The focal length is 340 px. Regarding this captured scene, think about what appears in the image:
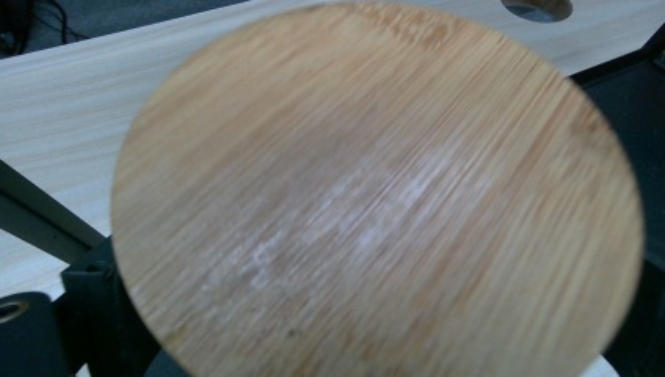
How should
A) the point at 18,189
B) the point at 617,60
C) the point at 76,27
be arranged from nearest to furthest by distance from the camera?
the point at 18,189 < the point at 617,60 < the point at 76,27

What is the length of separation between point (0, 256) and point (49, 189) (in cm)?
3.5

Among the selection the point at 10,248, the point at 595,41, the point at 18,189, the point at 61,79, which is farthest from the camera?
the point at 595,41

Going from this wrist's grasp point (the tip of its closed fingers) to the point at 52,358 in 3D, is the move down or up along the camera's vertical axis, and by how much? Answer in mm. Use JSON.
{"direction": "down", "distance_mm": 18}

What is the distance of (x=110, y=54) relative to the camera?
0.710 ft

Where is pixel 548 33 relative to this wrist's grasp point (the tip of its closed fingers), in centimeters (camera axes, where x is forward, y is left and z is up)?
(11.7, -13.8, 11.3)

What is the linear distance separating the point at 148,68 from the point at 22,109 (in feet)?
0.231

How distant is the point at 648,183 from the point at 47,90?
31.7 centimetres

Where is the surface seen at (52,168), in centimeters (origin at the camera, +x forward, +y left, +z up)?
(17.2, 14.2, 1.0)

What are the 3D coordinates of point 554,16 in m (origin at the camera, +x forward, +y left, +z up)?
(0.246, -0.162, 0.126)

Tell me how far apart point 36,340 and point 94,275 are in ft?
0.037

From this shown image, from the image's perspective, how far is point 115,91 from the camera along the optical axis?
0.199 metres

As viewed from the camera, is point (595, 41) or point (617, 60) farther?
point (595, 41)

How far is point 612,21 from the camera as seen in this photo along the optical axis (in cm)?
23.8

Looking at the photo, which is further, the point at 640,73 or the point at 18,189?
the point at 640,73

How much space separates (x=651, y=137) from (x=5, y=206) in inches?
9.82

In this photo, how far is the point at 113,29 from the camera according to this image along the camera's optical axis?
4.071 ft

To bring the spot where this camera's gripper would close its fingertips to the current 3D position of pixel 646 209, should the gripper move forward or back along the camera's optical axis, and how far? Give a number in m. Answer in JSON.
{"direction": "forward", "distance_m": 0.029}

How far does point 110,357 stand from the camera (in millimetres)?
62

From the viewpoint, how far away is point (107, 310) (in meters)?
0.059

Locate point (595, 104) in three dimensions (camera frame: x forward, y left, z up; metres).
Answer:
(0.171, -0.133, 0.043)

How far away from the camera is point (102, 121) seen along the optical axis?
0.616 ft

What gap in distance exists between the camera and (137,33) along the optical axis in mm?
227

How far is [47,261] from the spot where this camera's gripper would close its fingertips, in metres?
0.140

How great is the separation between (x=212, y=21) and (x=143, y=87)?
7.2cm

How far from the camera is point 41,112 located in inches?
7.51

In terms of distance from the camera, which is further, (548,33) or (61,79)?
(548,33)
